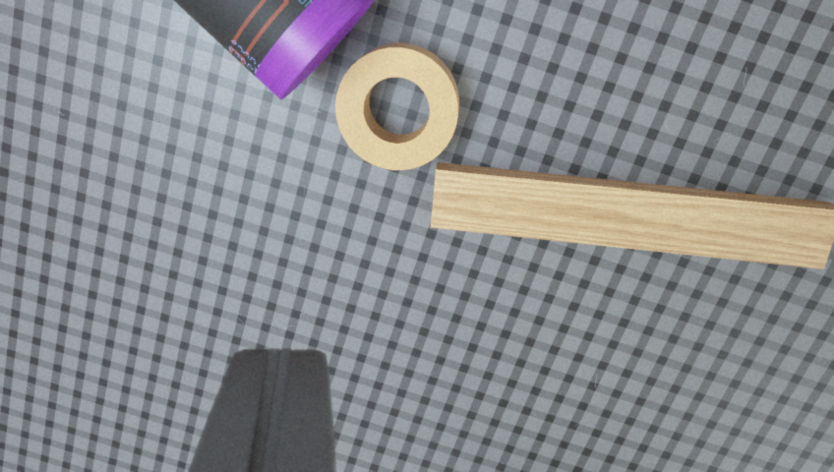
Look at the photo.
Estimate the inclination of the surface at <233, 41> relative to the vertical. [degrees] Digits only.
48
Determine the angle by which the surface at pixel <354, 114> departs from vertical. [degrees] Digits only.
90
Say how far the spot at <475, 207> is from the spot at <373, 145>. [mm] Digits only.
61
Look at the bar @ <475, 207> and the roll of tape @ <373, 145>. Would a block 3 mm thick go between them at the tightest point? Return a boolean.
true
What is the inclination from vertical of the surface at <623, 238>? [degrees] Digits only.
90
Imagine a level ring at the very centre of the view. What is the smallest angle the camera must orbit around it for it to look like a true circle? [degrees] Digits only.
22
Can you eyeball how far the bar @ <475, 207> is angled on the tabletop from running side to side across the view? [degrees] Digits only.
5
